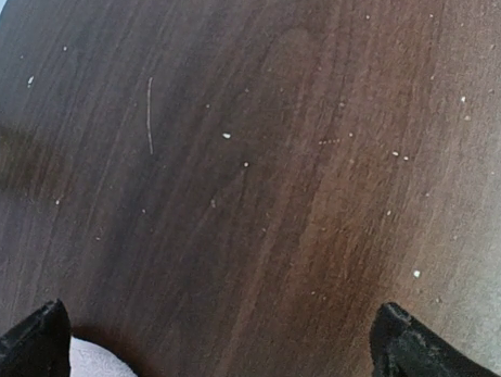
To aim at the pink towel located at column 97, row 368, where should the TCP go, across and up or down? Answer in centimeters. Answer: 7.6 centimetres to the left, 12.1 centimetres down
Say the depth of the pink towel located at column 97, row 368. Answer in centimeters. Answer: 19.0 centimetres
